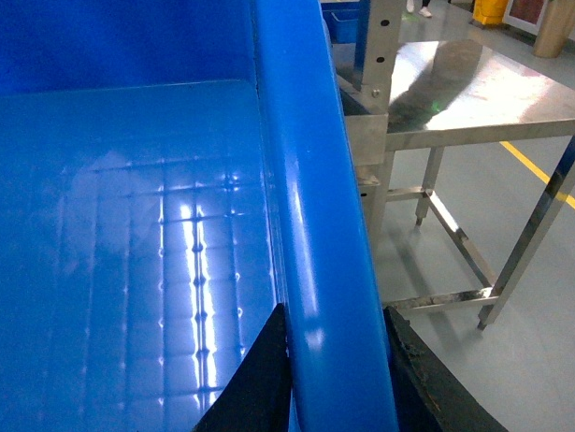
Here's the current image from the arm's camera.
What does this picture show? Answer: It shows a close view of a shiny blue object with a thick rim above black gripper tips, with a metal table standing on a grey floor behind it.
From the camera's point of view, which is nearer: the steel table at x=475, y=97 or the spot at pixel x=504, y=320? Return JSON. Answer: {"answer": "steel table at x=475, y=97"}
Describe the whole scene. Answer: A large, glossy blue surface with a raised rounded rim fills the left and centre of the view, with black gripper tips at the bottom edge. Behind it to the right is a shiny metal table with metal legs and a low crossbar. The floor is grey with a yellow line, and part of a yellow object shows near the top right.
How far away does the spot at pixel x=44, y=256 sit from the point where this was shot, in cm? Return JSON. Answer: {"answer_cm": 23.3}
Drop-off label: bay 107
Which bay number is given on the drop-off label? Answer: The drop-off label gives bay 107.
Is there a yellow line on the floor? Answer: Yes, on the right side.
